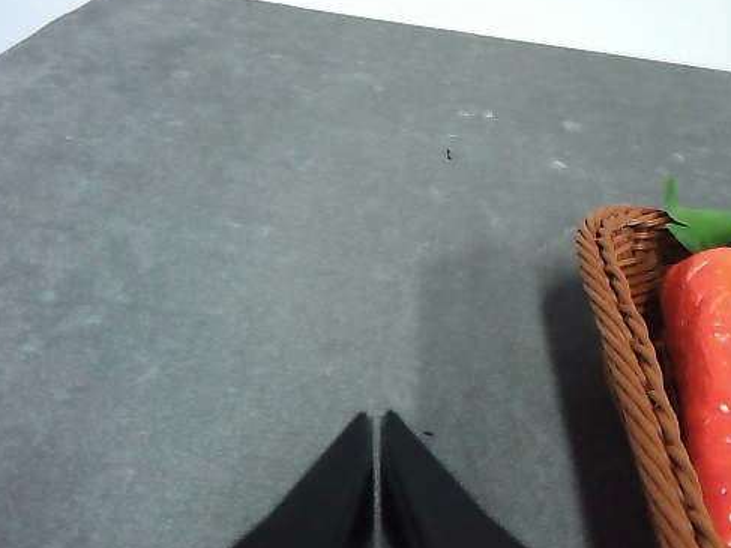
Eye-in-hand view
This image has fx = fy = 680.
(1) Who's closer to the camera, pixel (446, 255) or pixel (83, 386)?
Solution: Pixel (83, 386)
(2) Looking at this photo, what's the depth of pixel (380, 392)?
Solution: 291 mm
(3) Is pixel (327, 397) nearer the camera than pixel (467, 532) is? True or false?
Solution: False
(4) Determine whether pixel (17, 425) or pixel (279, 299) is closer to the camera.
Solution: Pixel (17, 425)
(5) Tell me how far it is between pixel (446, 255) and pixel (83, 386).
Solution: 195 mm
